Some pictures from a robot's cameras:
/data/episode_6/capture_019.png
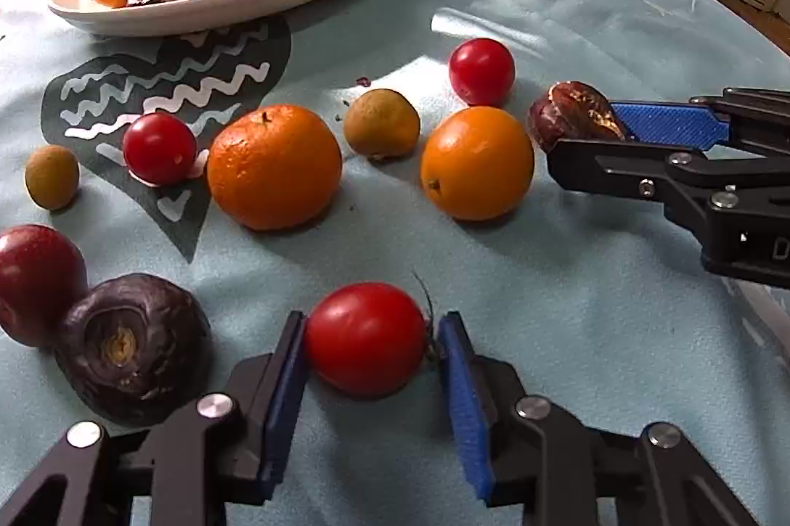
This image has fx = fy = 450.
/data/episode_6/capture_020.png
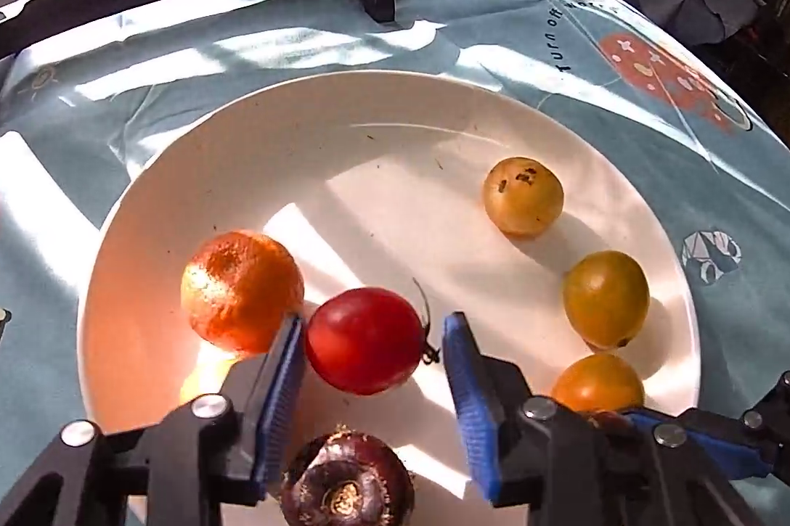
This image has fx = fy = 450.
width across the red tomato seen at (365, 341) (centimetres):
3.2
